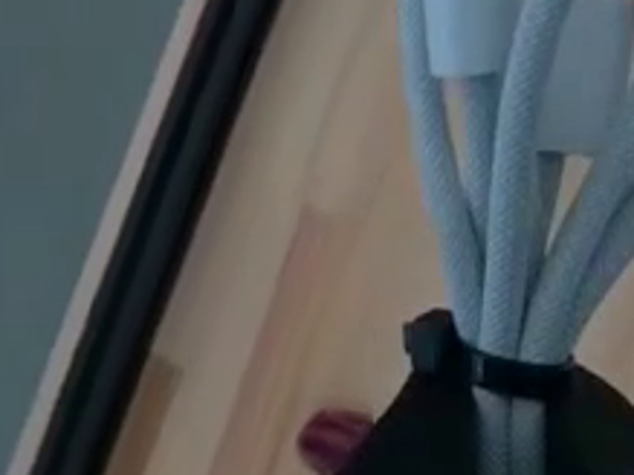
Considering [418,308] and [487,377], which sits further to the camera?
[418,308]

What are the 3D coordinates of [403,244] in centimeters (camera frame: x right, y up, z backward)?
(3.2, -0.3, -33.8)

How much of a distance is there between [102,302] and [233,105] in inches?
3.57

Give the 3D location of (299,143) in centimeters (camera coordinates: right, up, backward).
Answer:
(-0.5, 3.5, -35.7)

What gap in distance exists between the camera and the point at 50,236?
145.5 cm

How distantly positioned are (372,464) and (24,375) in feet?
4.77

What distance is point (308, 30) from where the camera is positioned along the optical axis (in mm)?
360

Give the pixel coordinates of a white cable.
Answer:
(542, 68)

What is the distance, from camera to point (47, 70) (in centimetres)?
148.0

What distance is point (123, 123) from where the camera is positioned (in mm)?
1419

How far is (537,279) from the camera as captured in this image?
3.77 inches

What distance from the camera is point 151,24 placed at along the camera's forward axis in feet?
4.63

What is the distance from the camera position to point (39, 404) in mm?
387

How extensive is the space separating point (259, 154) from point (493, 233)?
275mm

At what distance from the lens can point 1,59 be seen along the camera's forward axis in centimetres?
151.5

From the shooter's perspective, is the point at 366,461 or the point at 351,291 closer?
the point at 366,461

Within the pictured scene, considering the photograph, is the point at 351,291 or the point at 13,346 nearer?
the point at 351,291

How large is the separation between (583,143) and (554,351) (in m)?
0.02
